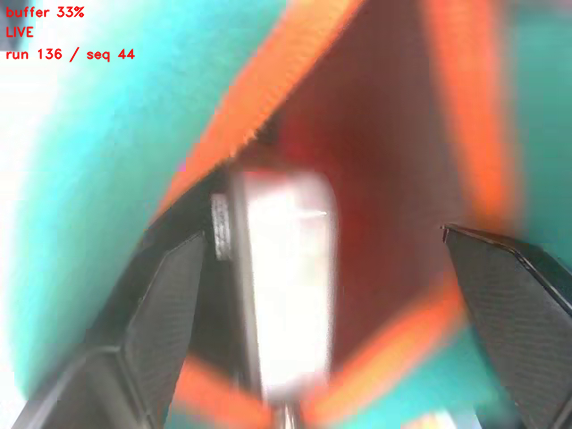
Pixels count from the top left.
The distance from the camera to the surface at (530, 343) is 68 millimeters.
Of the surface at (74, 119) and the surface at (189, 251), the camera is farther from the surface at (189, 251).
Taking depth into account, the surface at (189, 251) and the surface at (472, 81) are 72 millimeters apart.
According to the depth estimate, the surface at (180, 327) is 91 millimeters from the camera.
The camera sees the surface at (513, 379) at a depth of 73 millimeters.
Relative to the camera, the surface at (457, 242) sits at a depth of 91 millimeters.
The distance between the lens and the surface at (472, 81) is 74 millimeters.
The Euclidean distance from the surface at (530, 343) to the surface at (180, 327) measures 79 millimeters.
